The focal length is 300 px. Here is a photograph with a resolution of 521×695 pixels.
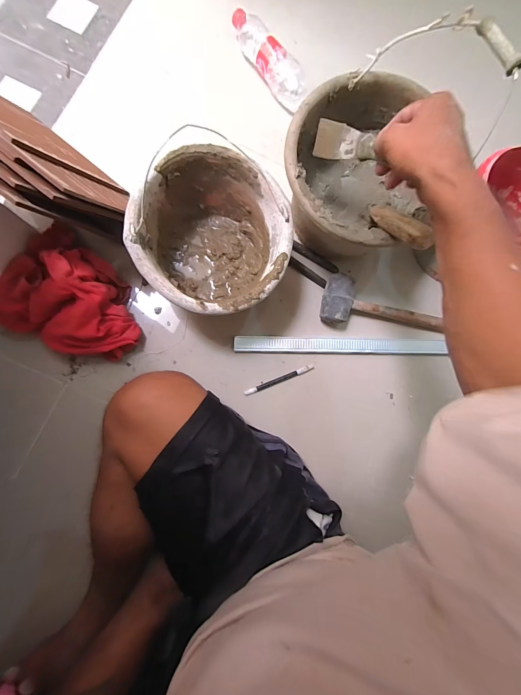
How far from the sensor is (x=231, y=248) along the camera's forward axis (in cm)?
58.1

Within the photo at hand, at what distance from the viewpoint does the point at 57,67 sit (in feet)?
2.148

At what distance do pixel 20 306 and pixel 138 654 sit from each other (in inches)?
22.85

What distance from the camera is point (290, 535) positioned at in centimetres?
43.6

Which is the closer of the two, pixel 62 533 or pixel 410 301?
pixel 62 533

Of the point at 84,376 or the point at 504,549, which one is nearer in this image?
the point at 504,549

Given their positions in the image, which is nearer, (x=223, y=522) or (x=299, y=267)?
(x=223, y=522)

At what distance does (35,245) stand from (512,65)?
719 millimetres

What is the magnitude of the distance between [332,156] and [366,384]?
1.388 ft

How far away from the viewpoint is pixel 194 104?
0.709 m

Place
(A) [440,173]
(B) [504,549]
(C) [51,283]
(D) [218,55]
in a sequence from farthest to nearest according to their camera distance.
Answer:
1. (D) [218,55]
2. (C) [51,283]
3. (A) [440,173]
4. (B) [504,549]

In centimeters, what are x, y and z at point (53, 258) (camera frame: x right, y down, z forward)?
(-34.2, -14.7, 50.2)

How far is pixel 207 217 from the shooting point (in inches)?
23.23

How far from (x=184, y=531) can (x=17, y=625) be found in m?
0.395

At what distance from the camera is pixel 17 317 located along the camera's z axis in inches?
20.45

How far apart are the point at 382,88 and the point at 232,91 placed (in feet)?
1.304

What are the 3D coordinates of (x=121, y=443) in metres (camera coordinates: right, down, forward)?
(-0.189, 0.130, 0.412)

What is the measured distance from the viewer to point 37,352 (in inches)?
21.75

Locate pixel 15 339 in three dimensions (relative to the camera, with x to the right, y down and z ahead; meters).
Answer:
(-0.444, -0.015, 0.550)

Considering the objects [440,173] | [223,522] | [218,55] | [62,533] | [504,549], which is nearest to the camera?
[504,549]

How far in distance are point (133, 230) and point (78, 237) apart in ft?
0.737

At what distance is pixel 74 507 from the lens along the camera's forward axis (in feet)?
1.836

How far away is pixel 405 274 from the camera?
65.4 centimetres
